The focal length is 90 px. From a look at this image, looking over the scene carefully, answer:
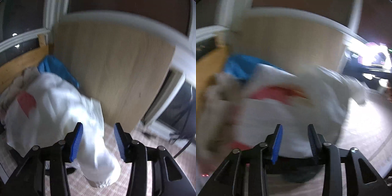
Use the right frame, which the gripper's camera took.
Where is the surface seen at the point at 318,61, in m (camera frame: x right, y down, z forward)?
(0.123, -0.192, 0.444)

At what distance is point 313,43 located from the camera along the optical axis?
373 millimetres

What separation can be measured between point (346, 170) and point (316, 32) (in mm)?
478

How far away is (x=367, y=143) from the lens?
338 mm

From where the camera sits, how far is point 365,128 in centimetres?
41.4

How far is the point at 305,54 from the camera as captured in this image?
1.280ft

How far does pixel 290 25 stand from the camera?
0.949 ft

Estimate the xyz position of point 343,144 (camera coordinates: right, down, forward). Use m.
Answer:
(0.217, 0.205, 0.330)

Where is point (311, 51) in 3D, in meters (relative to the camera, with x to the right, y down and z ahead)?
(0.084, -0.222, 0.397)

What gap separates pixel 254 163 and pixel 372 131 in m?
0.637

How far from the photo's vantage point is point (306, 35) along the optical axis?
33.6 centimetres

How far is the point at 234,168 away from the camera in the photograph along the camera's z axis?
0.040 meters

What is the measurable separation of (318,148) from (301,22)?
42.3cm

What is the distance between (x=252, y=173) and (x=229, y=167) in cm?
2.1

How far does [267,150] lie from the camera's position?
0.069 m

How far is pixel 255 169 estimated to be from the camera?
0.044m
